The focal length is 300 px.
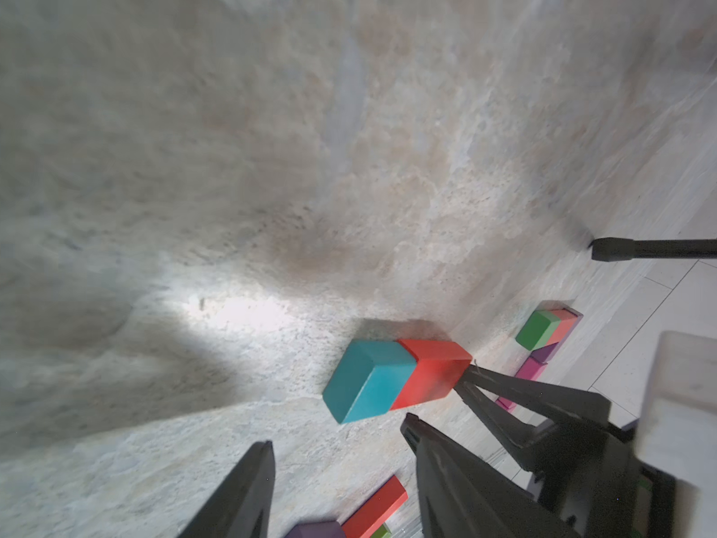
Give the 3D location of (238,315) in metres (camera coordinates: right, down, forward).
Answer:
(-0.033, 0.012, 0.080)

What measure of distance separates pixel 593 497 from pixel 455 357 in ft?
0.240

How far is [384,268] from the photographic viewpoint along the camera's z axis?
0.108m

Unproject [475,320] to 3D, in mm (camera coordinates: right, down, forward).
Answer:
(71, 30, 186)

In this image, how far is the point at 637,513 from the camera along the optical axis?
0.119m

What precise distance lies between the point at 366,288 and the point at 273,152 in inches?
2.21

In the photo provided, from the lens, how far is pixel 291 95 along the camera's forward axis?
0.206 ft

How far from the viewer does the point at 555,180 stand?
6.15 inches

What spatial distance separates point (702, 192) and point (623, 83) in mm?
513

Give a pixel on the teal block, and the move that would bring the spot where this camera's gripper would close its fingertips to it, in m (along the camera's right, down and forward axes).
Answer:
(369, 380), offset (0.007, -0.015, 0.020)

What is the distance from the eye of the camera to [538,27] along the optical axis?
0.317ft

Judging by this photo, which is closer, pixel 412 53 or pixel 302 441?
pixel 412 53

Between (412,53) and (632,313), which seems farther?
(632,313)

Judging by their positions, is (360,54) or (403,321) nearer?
(360,54)

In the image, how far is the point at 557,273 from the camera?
241 mm

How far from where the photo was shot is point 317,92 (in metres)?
0.066

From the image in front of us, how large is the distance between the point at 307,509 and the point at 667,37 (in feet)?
0.966

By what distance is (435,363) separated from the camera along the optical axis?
0.469ft
